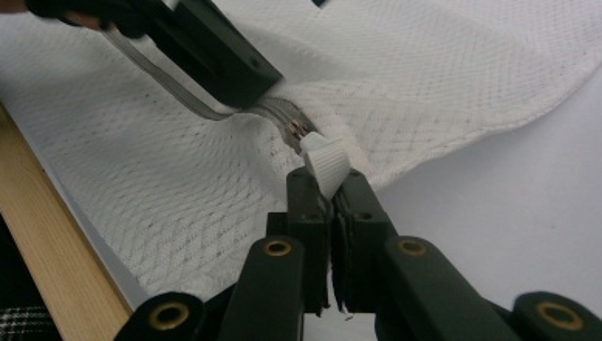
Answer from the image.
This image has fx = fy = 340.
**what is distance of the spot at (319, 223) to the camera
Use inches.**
3.1 in

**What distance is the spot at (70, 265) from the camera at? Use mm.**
173 mm

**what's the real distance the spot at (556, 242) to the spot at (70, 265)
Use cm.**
25.3 cm

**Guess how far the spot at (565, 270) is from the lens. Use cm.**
16.4 cm

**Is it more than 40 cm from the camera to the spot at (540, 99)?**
no

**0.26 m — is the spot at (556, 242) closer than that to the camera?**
yes

